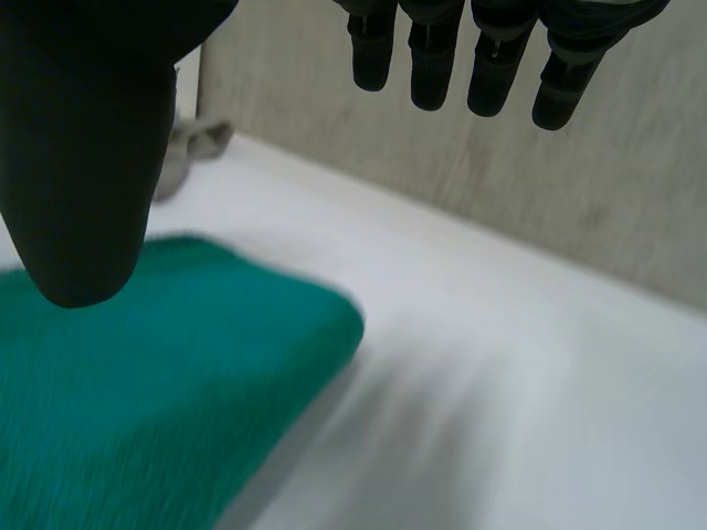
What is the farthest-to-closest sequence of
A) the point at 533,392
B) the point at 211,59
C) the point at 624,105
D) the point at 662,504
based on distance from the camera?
the point at 211,59 → the point at 624,105 → the point at 533,392 → the point at 662,504

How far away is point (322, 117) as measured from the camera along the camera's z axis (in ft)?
2.551

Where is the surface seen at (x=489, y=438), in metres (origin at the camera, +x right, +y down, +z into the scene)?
(0.083, 0.105, 0.255)

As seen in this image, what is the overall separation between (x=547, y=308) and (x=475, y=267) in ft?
0.301

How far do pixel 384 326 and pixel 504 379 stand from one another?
0.311 feet

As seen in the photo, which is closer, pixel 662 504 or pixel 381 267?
pixel 662 504

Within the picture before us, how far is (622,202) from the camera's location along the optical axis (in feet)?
1.854

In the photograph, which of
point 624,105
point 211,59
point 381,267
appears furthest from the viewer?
point 211,59

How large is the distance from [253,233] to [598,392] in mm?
333

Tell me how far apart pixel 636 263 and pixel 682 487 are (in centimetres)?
39.0

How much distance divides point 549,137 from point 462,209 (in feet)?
0.522

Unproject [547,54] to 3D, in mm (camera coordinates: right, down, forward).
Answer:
(261, -273, 569)

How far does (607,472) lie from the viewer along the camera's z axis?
252mm

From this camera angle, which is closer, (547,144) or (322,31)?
(547,144)

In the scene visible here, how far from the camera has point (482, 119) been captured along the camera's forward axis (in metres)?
0.633

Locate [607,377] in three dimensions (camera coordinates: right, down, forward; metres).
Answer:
(0.208, 0.094, 0.349)

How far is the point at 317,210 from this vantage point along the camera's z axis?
0.554 m

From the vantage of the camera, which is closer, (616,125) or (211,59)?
(616,125)

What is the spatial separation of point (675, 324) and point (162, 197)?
59.7cm

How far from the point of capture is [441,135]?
0.671 metres

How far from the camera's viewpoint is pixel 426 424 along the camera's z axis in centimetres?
25.4

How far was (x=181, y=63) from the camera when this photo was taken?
0.852m

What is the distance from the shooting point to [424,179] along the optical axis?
2.306 feet
